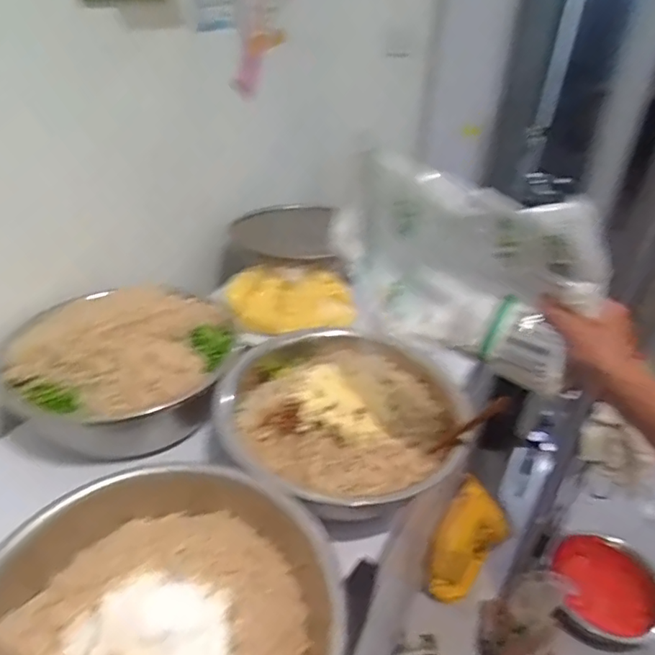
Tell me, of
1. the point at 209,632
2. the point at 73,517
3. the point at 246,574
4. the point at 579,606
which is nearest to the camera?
the point at 209,632

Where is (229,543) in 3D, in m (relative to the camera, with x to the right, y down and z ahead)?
(-0.121, 0.266, 0.666)

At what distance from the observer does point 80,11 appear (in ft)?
3.061

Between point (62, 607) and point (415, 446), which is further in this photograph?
point (415, 446)

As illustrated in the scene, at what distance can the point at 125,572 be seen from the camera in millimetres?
636

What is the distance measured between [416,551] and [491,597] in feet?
0.955

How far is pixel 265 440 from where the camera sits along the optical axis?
0.796 meters

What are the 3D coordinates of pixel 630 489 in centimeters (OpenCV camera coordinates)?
(66.0, 35.2, 117.5)

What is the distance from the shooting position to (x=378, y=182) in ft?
2.091

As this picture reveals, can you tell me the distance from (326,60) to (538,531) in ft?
4.598

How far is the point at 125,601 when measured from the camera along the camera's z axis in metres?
0.568

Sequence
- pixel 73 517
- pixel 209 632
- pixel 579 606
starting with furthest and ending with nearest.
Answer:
1. pixel 579 606
2. pixel 73 517
3. pixel 209 632

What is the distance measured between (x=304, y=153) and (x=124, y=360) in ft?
3.223

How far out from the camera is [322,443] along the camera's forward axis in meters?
0.774

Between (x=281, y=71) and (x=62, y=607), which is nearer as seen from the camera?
(x=62, y=607)

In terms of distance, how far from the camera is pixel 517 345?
1.928 feet

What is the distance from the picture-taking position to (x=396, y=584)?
4.808 feet

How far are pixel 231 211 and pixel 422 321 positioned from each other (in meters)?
1.119

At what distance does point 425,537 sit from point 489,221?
1.101 meters

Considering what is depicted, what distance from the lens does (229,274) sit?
128.0 centimetres

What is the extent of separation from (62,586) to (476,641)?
3.985 feet

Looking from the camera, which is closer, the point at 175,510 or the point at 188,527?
the point at 188,527

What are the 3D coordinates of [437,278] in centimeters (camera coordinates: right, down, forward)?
(13.1, -5.8, 63.8)
